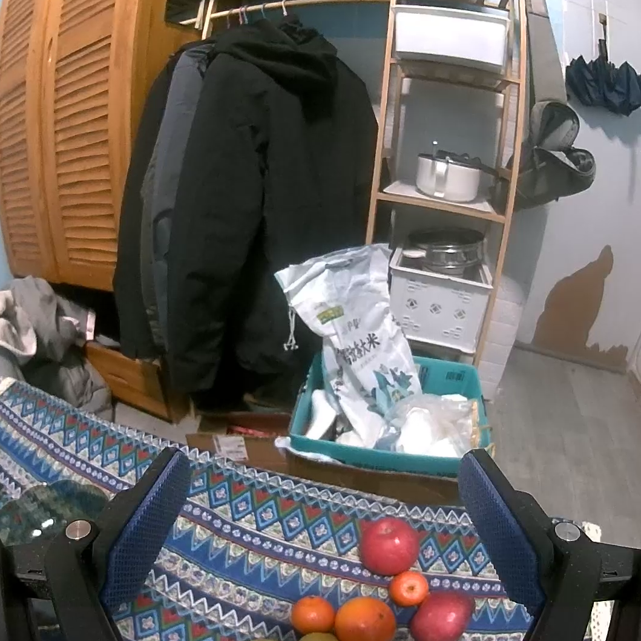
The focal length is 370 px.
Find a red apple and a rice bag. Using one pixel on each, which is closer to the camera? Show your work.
Red apple: pixel (390, 545), depth ≈ 37.0 cm
Rice bag: pixel (359, 339), depth ≈ 68.7 cm
Compare the depths: 37.0 < 68.7
Closer to the camera: red apple
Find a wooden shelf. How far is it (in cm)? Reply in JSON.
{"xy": [441, 203], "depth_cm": 69.9}
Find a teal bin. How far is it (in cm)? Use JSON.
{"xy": [390, 440], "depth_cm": 63.2}
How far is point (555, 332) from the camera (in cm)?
147.4
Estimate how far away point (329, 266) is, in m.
0.622
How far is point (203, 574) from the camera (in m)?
0.371
